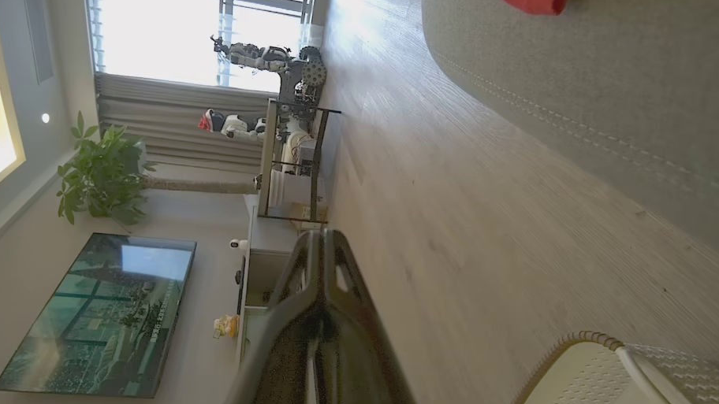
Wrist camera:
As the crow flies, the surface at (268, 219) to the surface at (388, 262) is 1.37 m.
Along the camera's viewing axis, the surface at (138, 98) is 3.46 m out.
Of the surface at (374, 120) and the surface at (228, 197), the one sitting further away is the surface at (228, 197).
